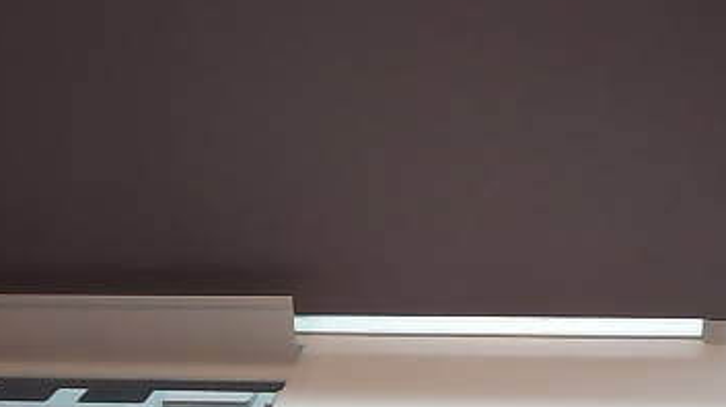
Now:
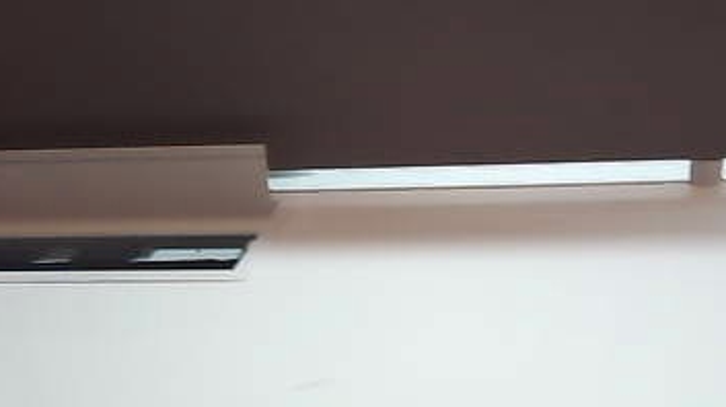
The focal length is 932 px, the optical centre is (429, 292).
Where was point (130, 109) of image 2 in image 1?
[164, 257]
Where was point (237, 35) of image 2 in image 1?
[269, 194]
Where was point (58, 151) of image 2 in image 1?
[94, 296]
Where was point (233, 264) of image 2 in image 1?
out of view
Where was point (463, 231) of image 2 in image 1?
[482, 388]
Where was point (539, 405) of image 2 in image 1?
out of view
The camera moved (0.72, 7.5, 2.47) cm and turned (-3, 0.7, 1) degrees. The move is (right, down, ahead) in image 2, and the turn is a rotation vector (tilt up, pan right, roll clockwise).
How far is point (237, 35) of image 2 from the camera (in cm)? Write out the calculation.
In image 1: (269, 194)
Lens distortion: small
With the camera's turn undone = (269, 194) rotated by (3, -0.7, -1) degrees = (254, 147)
Parallax in y = 147 - 35 = 112 px
Pixels from centre = 147 - 292 = -145 px
Depth = (focal length * move down - pixels from centre * move ahead) / parallax = (932 * 7.5 - (-145) * 2.47) / 112 = (6990 - (-358.15)) / 112 = 7348.15 / 112 = 65.6 cm
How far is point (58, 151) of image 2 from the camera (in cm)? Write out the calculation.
In image 1: (94, 296)
Lens distortion: small
With the camera's turn undone = (94, 296) rotated by (3, -0.7, -1) degrees = (80, 253)
Parallax in y = 253 - 151 = 102 px
Pixels from centre = 253 - 292 = -39 px
Depth = (focal length * move down - pixels from centre * move ahead) / parallax = (932 * 7.5 - (-39) * 2.47) / 102 = (6990 - (-96.33)) / 102 = 7086.33 / 102 = 69.5 cm
